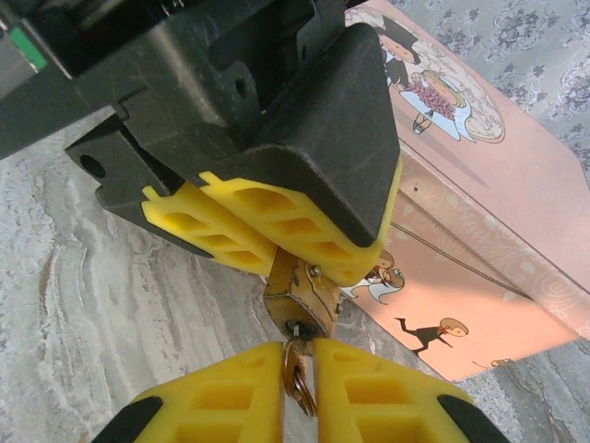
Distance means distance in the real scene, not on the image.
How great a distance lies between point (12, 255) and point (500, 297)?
0.20 m

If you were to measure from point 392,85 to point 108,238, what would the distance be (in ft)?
0.48

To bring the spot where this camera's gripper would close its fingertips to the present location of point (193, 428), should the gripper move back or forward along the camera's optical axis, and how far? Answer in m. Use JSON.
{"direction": "back", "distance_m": 0.035}

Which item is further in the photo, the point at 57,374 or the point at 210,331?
the point at 210,331

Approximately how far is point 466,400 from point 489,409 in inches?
6.56

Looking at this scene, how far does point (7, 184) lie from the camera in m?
0.14

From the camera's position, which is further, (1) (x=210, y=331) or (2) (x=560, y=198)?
(2) (x=560, y=198)

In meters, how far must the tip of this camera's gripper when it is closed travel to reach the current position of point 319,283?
0.02

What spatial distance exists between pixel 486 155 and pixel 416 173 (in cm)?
5.7

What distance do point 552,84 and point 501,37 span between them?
84 mm

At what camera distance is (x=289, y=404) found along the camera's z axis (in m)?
0.14

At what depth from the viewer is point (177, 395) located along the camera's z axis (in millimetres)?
65

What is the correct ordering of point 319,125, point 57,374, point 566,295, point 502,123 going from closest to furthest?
point 319,125 < point 57,374 < point 566,295 < point 502,123

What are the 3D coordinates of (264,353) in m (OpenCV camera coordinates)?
(-0.007, 0.030, 0.082)

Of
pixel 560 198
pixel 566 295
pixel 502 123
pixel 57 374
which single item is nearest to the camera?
pixel 57 374

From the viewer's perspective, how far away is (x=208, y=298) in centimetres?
15.6

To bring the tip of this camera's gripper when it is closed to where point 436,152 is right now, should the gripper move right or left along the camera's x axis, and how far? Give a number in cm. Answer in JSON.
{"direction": "right", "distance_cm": 5.7}

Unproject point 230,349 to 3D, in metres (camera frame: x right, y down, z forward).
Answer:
(-0.027, 0.053, 0.147)

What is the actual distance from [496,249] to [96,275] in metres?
0.16

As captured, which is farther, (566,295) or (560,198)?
(560,198)

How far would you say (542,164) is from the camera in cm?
20.4

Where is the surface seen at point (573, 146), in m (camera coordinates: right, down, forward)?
(0.334, -0.090, 0.430)

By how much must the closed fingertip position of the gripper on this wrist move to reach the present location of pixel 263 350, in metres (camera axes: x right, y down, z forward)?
(-0.009, -0.005, -0.009)

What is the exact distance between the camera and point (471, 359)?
18.0cm

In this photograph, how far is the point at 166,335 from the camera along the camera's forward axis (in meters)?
0.14

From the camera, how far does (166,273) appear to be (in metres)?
0.15

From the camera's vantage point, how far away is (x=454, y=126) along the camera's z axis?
17.7 cm
